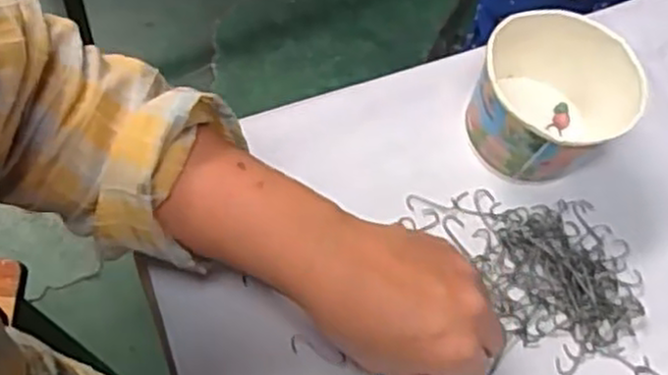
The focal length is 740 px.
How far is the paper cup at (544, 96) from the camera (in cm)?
47.5
